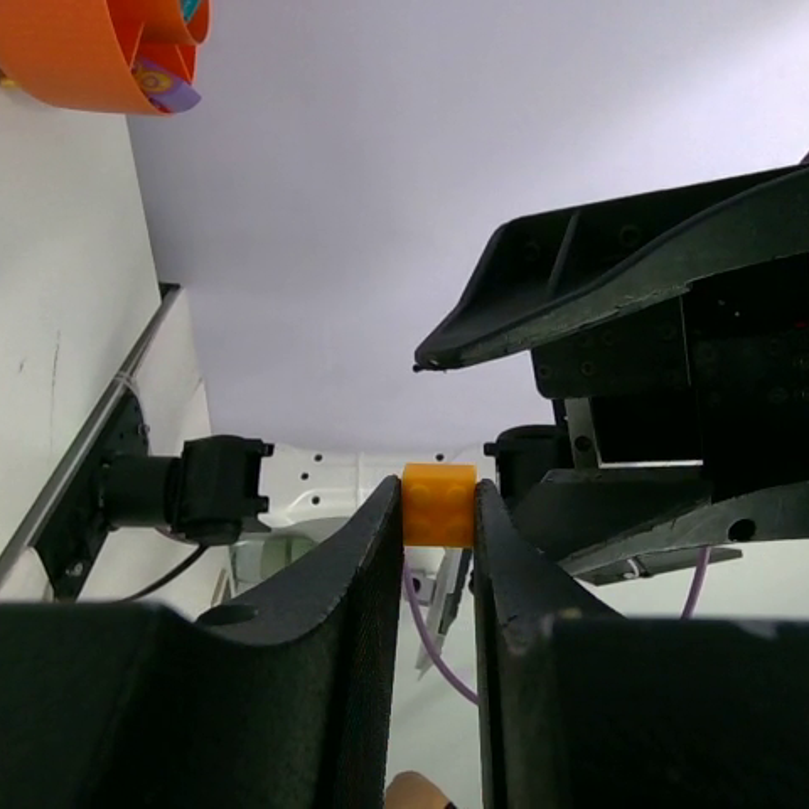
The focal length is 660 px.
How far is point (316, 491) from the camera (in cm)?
54.3
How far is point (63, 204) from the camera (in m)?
0.495
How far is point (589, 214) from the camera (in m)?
0.188
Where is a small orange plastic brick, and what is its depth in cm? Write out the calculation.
Location: (439, 489)
Edge pixels: (439, 464), (439, 546)
Size in pixels = 546 - 464 = 82 px
Physical size ≈ 1.7 cm
Distance = focal length · physical size / size in pixels = 660 · 1.7 / 82 = 13.7 cm
